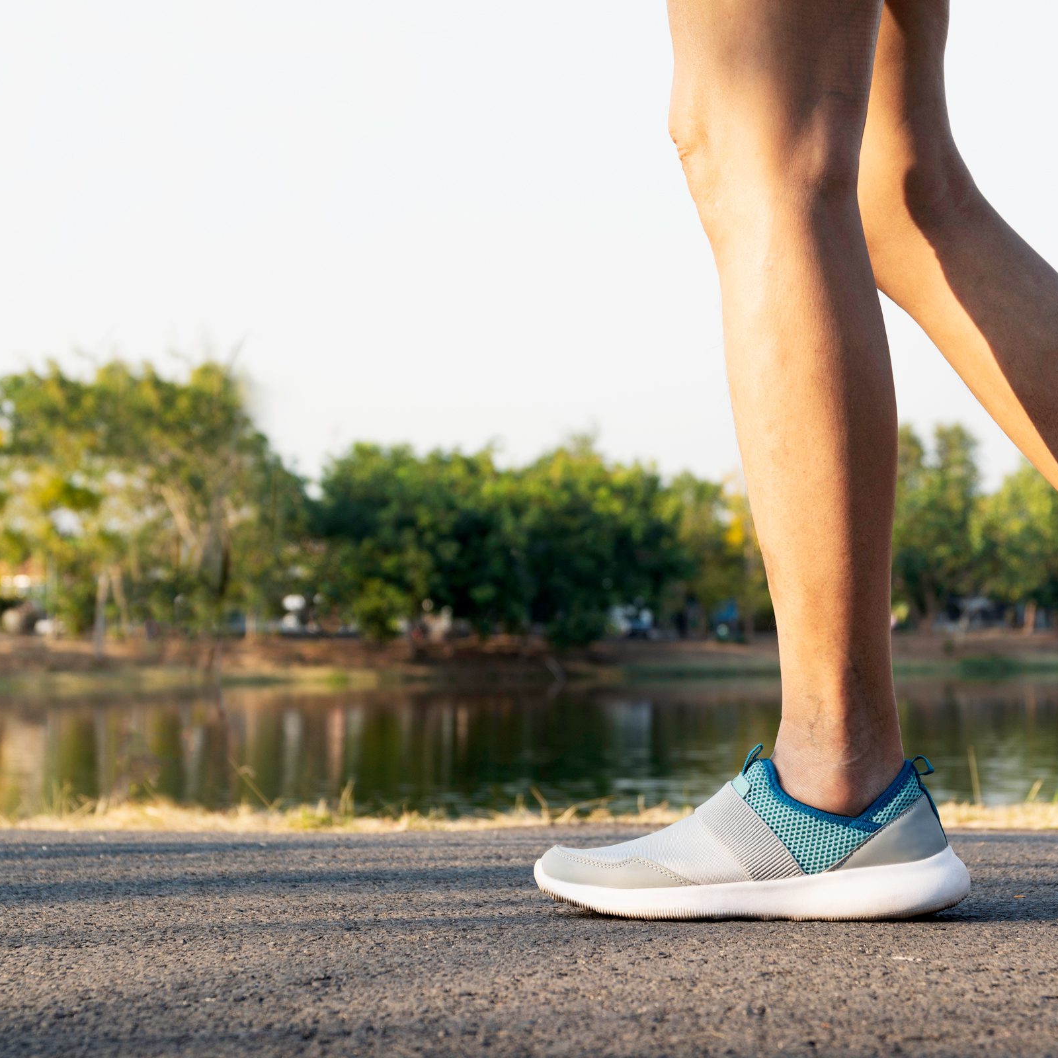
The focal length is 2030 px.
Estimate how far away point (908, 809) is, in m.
1.277
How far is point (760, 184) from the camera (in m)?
1.275
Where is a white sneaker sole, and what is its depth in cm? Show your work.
Position in the image: (787, 893)
Edges: (543, 890), (968, 887)
Span in pixels = √((968 − 543)² + (890 − 887)²) = 425 px
Actual span ≈ 26.5 cm
Distance from the camera = focal length × actual span / span in pixels = 2030 × 26.5 / 425 = 126.6 cm
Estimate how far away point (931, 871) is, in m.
1.272
